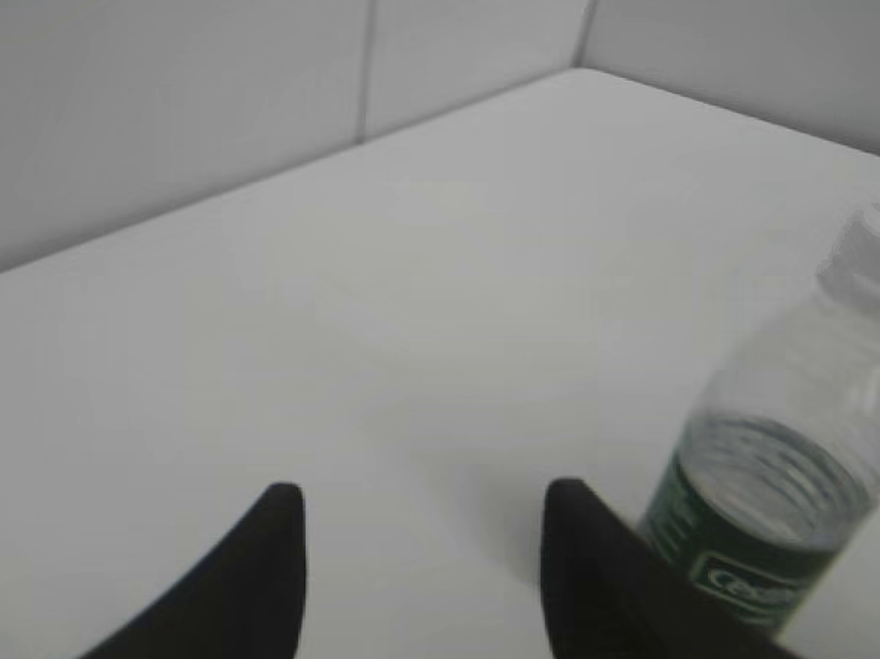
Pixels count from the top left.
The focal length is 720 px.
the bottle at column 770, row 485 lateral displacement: right by 10.1 cm
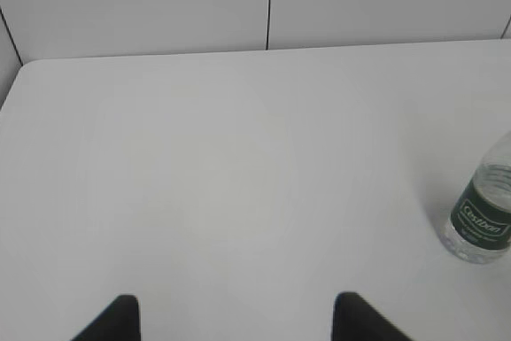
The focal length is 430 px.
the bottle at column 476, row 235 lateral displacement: right by 21.9 cm
